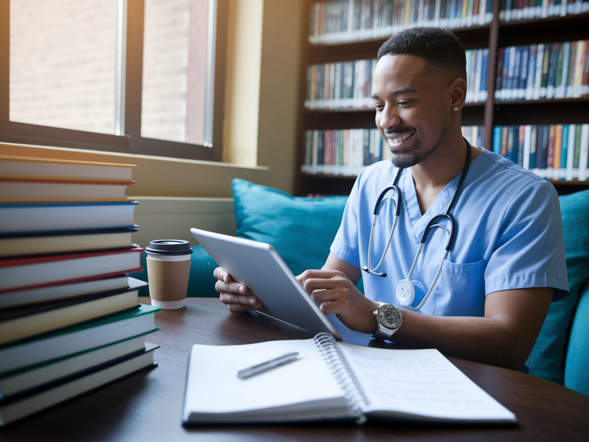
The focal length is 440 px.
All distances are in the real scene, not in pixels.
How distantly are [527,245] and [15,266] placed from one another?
98cm

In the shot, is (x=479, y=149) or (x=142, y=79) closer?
(x=479, y=149)

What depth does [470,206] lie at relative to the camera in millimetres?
1142

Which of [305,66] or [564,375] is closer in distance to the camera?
[564,375]

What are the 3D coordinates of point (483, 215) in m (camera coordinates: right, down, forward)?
(0.47, -0.01, 1.11)

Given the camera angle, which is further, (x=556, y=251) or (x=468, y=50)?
(x=468, y=50)

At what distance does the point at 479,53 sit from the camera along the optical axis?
7.60 feet

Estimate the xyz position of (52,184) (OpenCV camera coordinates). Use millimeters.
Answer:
(-281, -43, 506)

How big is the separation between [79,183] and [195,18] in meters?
2.49

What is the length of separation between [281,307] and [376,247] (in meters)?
0.58

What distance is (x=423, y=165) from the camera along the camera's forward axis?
4.23 ft

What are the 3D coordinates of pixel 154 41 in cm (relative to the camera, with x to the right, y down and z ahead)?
(-98, -126, 307)

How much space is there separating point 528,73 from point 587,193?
36.6 inches

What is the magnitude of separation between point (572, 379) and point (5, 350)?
1294 mm

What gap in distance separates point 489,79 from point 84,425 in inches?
94.0

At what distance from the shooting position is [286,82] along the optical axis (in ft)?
8.76

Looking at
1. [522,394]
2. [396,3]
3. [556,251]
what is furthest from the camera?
[396,3]

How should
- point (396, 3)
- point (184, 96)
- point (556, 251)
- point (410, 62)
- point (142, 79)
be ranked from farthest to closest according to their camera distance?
point (184, 96) > point (396, 3) > point (142, 79) > point (410, 62) > point (556, 251)

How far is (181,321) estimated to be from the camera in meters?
0.86

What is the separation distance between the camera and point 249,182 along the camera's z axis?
2126 mm

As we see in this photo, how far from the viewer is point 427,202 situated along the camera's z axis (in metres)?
1.27

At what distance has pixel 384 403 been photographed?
0.50 meters

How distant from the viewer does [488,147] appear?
2336 millimetres
